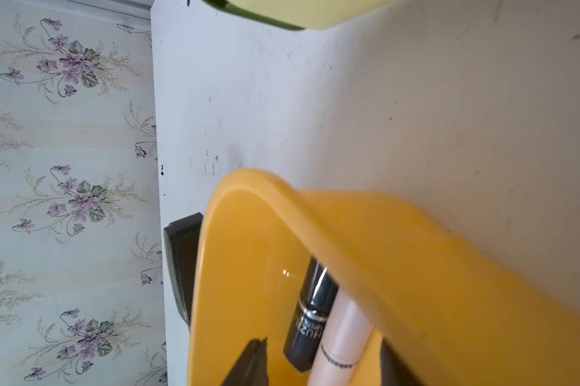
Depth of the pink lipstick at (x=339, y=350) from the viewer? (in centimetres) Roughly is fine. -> 13 centimeters
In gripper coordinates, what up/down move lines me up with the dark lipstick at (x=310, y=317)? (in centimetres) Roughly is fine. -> 3 centimeters down
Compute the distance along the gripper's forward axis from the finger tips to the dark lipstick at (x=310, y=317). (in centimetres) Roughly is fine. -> 4 centimeters
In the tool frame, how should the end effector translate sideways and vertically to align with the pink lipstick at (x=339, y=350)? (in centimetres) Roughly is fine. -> 1 centimeter right, then 3 centimeters down
